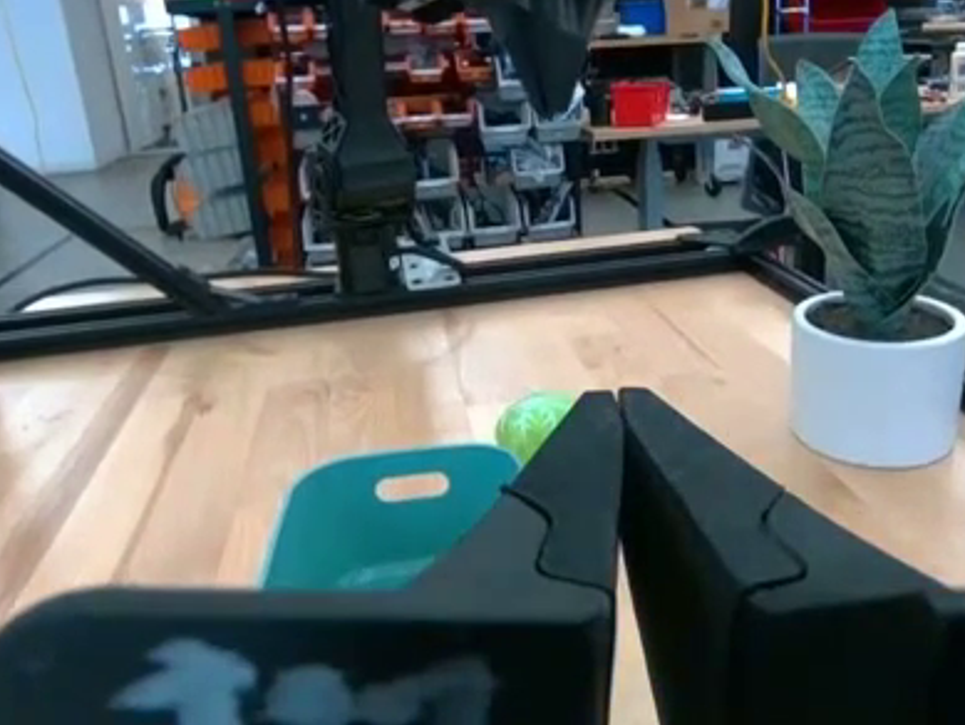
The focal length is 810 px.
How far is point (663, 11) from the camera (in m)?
3.607
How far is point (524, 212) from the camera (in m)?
2.341
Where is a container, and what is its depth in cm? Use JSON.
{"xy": [358, 540], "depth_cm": 37.4}
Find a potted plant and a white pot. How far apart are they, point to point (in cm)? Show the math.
Potted plant: pixel (891, 167), depth ~ 38.5 cm
White pot: pixel (874, 391), depth ~ 43.3 cm
Gap in the image plane ~ 11.4 cm
Depth gap = 43.3 - 38.5 = 4.8 cm
Distance = sqrt(gap in the image plane**2 + depth gap**2) = sqrt(11.4**2 + 4.8**2) = 12.4 cm
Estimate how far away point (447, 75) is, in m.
2.213
